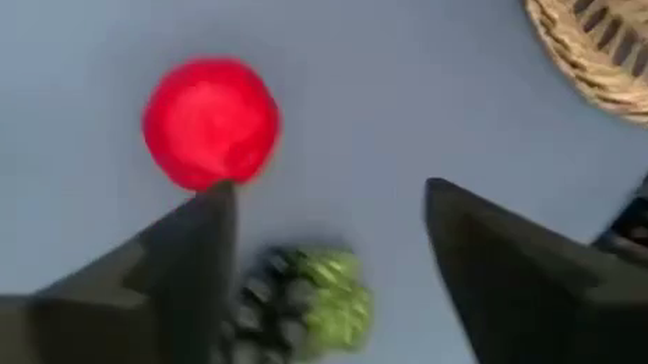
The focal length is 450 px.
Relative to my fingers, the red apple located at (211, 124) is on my left.
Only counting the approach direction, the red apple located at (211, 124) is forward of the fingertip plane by 88 mm.
